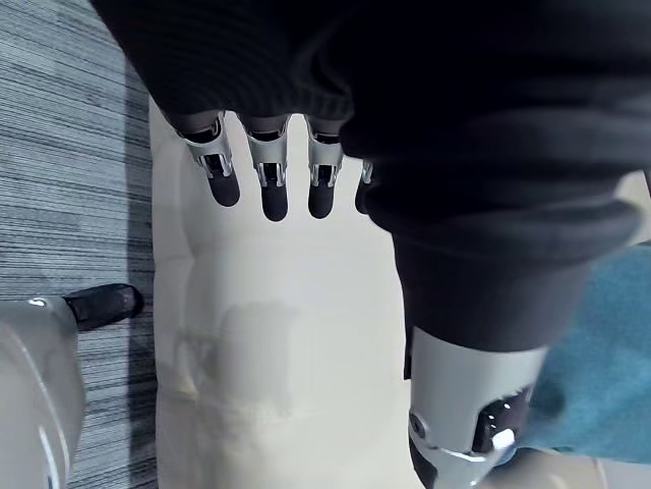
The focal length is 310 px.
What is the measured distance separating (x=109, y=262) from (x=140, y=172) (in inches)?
7.32

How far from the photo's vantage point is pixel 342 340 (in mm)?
377

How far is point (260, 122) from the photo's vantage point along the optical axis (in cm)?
12.2

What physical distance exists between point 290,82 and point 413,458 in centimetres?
10.4

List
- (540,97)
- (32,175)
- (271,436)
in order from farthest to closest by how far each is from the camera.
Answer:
1. (32,175)
2. (271,436)
3. (540,97)

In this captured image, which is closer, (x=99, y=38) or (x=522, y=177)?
(x=522, y=177)

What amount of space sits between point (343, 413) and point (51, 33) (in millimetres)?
805

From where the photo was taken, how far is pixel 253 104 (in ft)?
0.271

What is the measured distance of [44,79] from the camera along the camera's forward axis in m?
0.532

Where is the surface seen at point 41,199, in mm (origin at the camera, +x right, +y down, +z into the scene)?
(-491, -92, 515)

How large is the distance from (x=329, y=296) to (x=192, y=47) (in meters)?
0.323

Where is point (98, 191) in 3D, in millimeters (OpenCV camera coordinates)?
(-433, -116, 566)

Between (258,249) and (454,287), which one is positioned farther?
(258,249)

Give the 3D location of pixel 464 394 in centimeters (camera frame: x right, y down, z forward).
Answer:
(2.9, 3.2, 6.9)

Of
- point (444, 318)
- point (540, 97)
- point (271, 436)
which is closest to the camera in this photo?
point (540, 97)

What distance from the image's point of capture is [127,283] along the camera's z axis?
1.909ft

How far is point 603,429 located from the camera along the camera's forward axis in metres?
0.478

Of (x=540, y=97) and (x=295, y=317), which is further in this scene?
(x=295, y=317)

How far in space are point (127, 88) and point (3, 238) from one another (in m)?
0.354

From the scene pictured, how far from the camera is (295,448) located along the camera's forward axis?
12.56 inches

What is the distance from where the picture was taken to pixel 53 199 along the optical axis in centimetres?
52.4

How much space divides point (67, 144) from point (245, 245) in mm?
475

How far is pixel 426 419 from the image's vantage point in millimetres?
78
